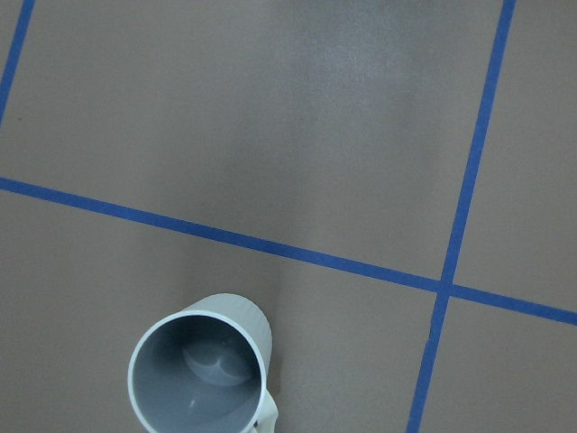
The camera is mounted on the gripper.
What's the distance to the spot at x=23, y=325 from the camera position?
35.0cm

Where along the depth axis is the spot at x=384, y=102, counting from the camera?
34.8cm

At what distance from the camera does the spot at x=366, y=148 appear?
34.7cm

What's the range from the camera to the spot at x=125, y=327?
34.8cm

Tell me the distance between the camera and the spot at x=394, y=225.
34.5cm

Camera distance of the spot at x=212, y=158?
35.0cm

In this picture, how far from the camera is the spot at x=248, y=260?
34.7cm

